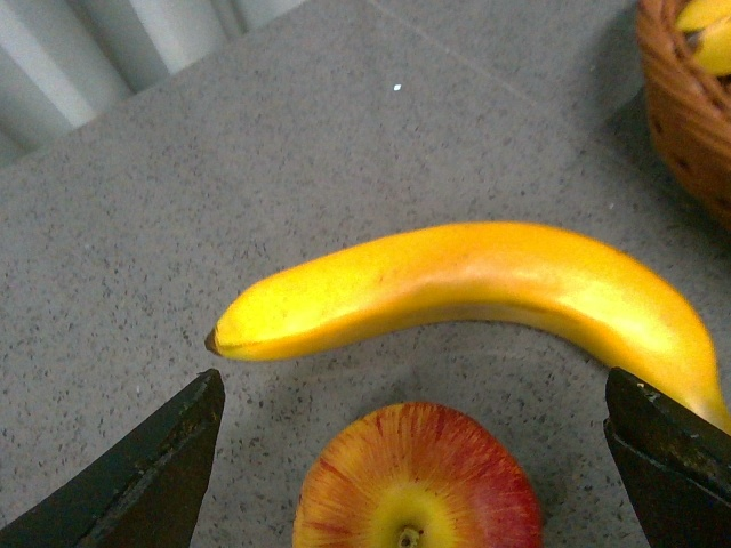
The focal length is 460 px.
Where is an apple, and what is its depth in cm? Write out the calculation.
Position in the image: (417, 481)
Edges: (307, 474), (525, 474)
Span in the image = 525 − 307 = 218 px
Physical span ≈ 5.4 cm
Depth = focal length × physical span ÷ span in the image = 460 × 5.4 ÷ 218 = 11.4 cm
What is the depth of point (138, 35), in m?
0.306
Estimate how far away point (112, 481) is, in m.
0.066
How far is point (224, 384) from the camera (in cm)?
19.6
